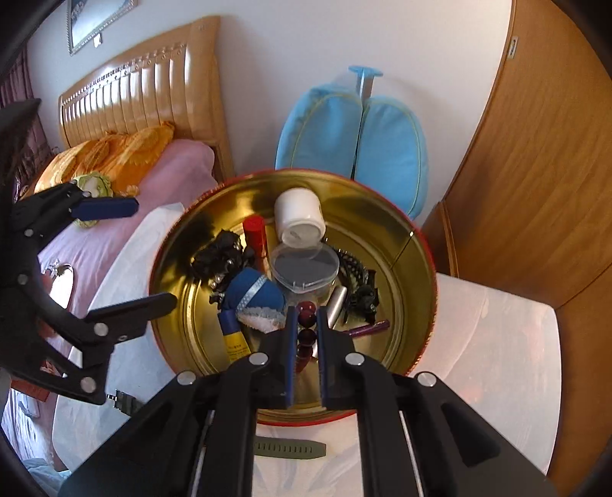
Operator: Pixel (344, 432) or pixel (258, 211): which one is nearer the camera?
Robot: Pixel (344, 432) is closer.
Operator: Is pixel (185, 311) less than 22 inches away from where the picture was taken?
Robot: yes
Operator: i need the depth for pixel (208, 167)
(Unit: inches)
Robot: Looks like 34.6 inches.
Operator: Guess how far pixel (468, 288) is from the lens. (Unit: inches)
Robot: About 11.1 inches from the camera.
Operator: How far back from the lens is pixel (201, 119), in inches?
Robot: 31.6 inches or so.
